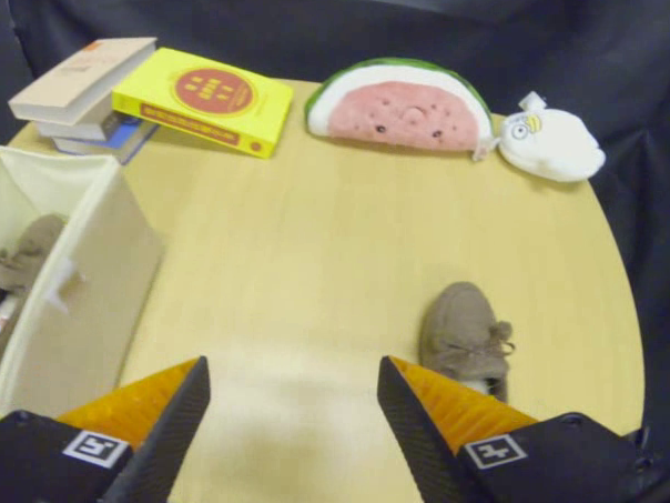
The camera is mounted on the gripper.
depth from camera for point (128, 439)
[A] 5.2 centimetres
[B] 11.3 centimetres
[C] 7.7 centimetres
C
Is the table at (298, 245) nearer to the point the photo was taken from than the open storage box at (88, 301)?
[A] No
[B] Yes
A
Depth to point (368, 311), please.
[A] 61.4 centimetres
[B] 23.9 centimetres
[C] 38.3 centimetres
C
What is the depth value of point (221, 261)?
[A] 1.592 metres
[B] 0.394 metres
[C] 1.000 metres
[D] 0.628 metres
B
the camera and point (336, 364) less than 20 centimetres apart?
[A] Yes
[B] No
B
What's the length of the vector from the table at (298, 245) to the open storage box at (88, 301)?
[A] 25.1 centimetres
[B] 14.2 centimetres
A
